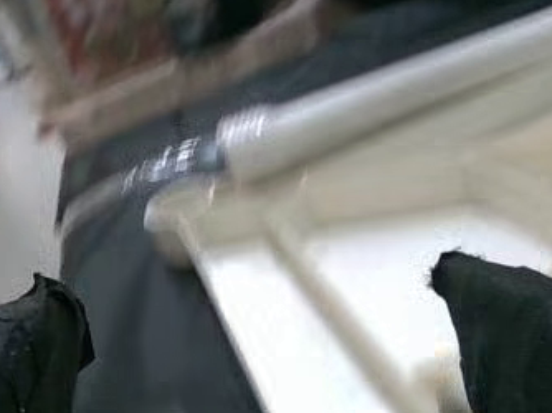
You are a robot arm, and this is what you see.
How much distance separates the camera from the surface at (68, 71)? 110.0 centimetres
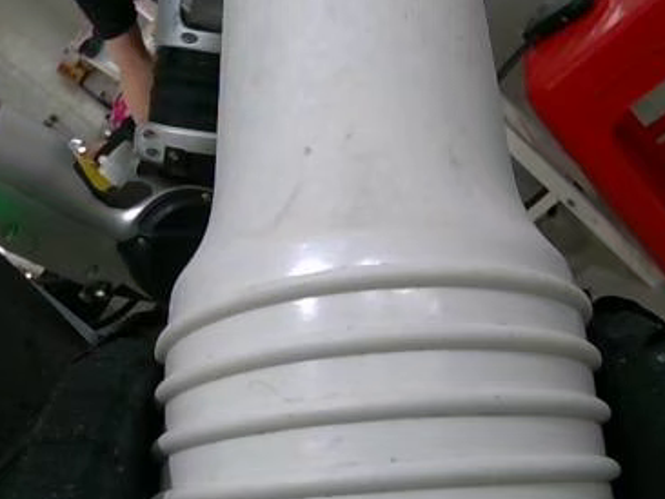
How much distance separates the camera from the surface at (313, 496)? 6.3 centimetres
